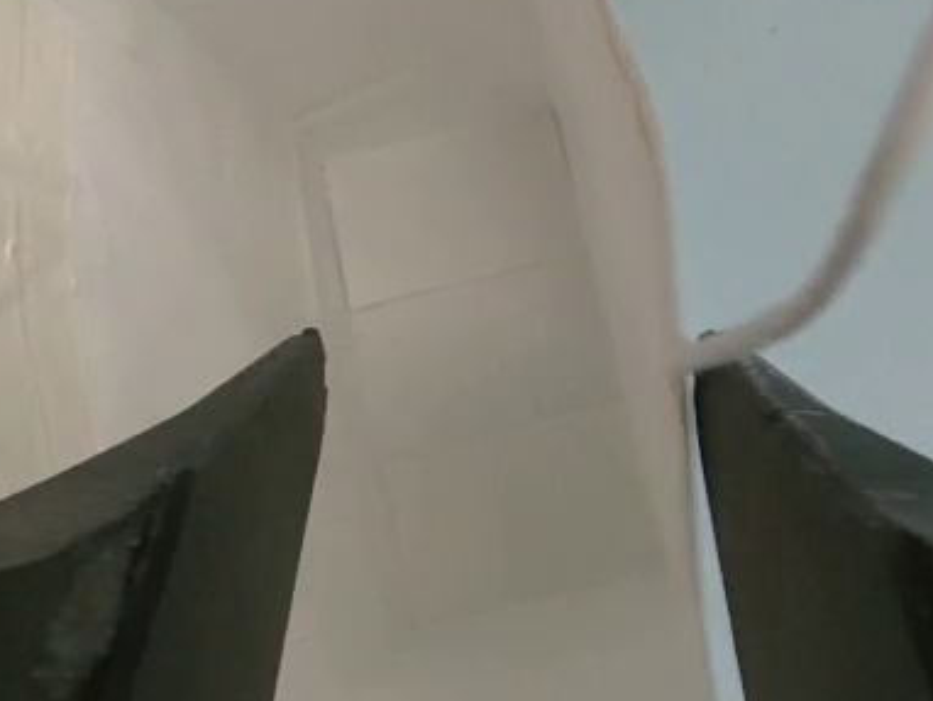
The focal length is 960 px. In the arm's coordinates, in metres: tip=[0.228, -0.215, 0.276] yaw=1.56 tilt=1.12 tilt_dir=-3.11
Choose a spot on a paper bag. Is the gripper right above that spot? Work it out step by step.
Paper bag: at (255, 20)
Where the gripper would land: (569, 432)
Offset right in the picture ≈ -0.092 m
Offset up in the picture ≈ 0.124 m
Picture right, in the arm's axes = (cos(yaw), sin(yaw)) = (cos(1.56), sin(1.56)) = (0.011, 1.000)
Picture up, in the arm's axes = (-sin(yaw), cos(yaw)) = (-1.000, 0.011)
Move = offset right · picture right + offset up · picture up = -0.092 · (0.011, 1.000) + 0.124 · (-1.000, 0.011) = (-0.125, -0.091) m
Target = tip + move = (0.228, -0.215) + (-0.125, -0.091) = (0.103, -0.306) m
Length of the move = √((-0.125)² + (-0.091)²) = 0.155 m
Lined up (within 0.02 m)? 0.155 ≥ 0.02, so no
